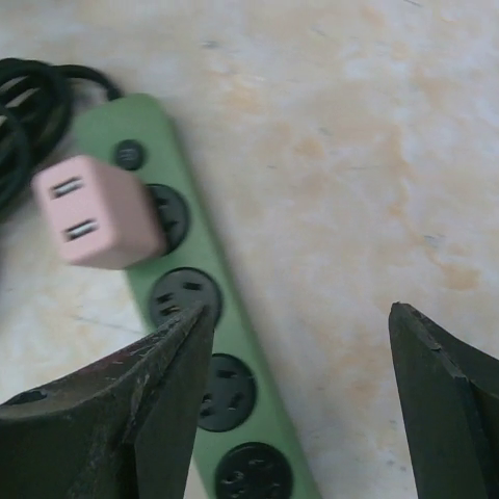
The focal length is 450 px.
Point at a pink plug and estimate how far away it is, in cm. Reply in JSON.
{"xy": [94, 198], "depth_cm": 17.1}
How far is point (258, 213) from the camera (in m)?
0.25
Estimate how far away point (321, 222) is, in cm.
25.3
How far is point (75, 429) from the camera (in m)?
0.06
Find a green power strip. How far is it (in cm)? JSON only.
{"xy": [253, 470], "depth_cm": 20.8}
